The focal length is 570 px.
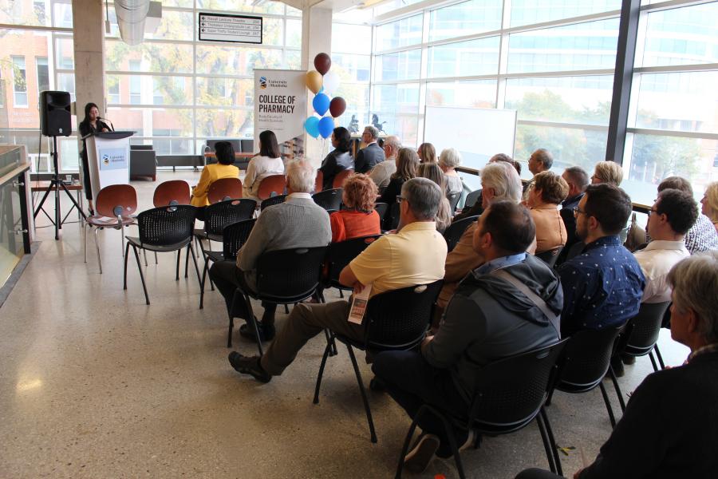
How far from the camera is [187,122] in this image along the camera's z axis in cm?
1420

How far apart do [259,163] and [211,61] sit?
29.5 ft

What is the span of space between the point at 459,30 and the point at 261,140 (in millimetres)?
6525

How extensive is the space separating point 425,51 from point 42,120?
8215mm

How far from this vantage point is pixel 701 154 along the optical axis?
6.36 m

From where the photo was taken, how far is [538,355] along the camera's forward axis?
2000 mm

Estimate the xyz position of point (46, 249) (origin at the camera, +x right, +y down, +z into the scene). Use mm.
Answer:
(-3329, 106, 6043)

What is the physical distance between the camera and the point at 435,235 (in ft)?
9.21

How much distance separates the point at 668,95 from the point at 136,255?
19.9ft

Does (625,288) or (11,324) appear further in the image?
(11,324)

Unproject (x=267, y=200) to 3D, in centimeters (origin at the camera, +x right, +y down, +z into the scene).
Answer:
(-81, -34, 504)

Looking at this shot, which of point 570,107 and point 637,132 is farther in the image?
point 570,107

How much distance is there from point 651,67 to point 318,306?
226 inches

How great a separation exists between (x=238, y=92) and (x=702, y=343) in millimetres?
14191

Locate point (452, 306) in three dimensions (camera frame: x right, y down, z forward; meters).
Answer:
(0.35, 0.25, 2.10)

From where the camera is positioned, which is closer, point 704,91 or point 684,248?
point 684,248

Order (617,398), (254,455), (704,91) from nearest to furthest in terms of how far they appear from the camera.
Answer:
1. (254,455)
2. (617,398)
3. (704,91)

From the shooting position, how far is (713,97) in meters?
6.18

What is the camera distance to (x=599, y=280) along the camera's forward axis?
2.46m

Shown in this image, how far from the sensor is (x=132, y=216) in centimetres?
550

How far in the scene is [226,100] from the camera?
1441 centimetres

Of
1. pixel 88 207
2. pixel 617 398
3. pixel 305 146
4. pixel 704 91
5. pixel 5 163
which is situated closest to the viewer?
pixel 617 398

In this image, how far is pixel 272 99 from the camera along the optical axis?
9.34m
